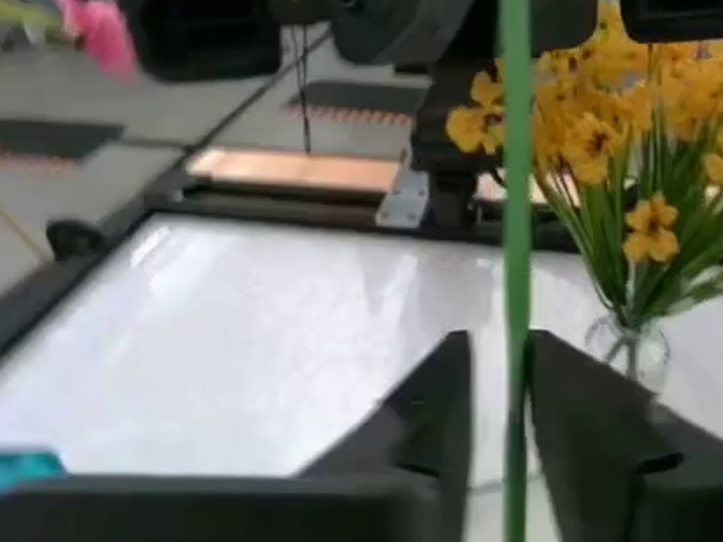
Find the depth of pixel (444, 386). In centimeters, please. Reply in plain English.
Relative to the camera, pixel (444, 386) sits at a depth of 8 centimeters.

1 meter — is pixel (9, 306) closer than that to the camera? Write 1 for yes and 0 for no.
1

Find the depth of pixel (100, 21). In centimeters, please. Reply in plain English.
The camera is separated from pixel (100, 21) by 25 centimeters.

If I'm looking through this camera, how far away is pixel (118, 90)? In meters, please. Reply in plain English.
Seen from the camera, pixel (118, 90) lies at a depth of 3.62 meters.

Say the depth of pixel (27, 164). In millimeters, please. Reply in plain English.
From the lens, pixel (27, 164) is about 2908 millimeters away.

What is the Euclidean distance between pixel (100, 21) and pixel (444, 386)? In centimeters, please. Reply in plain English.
In the real scene, pixel (100, 21) and pixel (444, 386) are separated by 24 centimeters, point to point.

